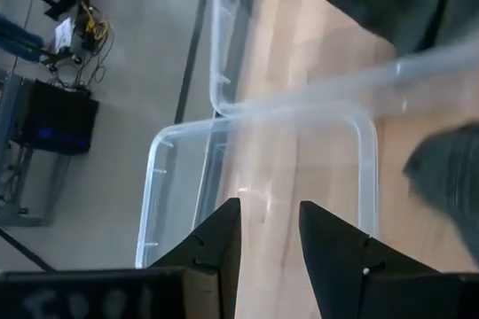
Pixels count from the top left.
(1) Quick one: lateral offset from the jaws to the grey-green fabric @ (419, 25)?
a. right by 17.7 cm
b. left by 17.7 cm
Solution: a
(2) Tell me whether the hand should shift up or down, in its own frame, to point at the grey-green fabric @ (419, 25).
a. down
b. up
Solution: b
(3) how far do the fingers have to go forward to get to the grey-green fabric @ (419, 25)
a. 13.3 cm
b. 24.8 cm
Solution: b
